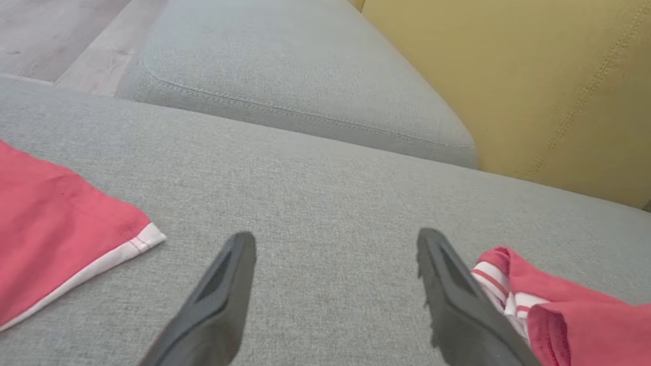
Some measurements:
What distance separates the yellow backrest at [551, 55] from the camera in cm? Answer in a sentence.
Answer:
It's roughly 63.6 cm from the lens.
Between the spot at [465, 364] and the spot at [171, 267], which is nearer the lens? Tell me briefly.
Answer:
Closer: the spot at [465, 364]
Do you think the spot at [87, 7] or the spot at [332, 144] is closer to the camera? Answer in a sentence.
Answer:
The spot at [332, 144] is nearer the lens.
Going by depth from the camera, is the spot at [49, 112] the nearer one relative to the spot at [360, 69]? Answer yes or no.
Answer:
yes
Camera-to-spot at [253, 3] range in cm? Answer in a sentence.
Answer:
It's about 84.9 cm away.
